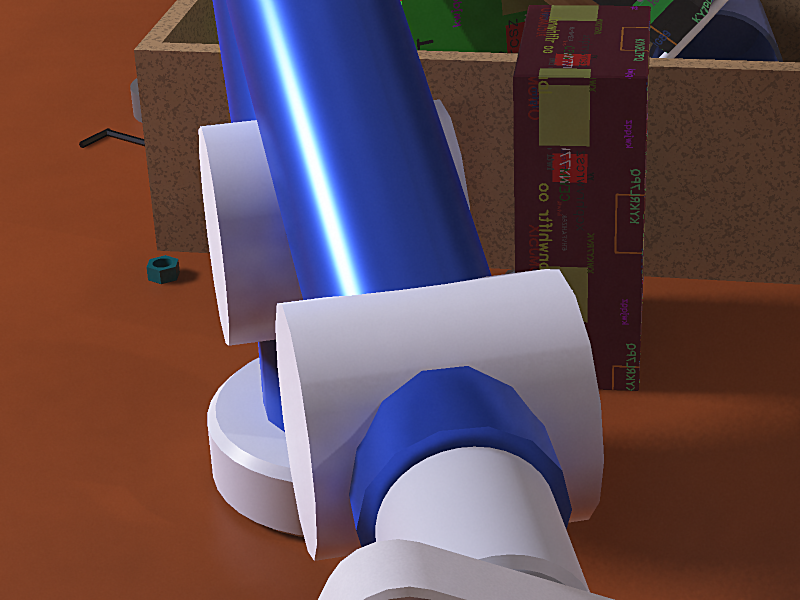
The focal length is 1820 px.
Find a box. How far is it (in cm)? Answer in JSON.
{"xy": [586, 168], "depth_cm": 82.2}
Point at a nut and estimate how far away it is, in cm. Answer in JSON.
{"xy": [163, 269], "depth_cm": 98.8}
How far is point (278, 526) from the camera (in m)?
0.779
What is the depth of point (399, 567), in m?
0.504
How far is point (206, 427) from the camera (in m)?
0.862
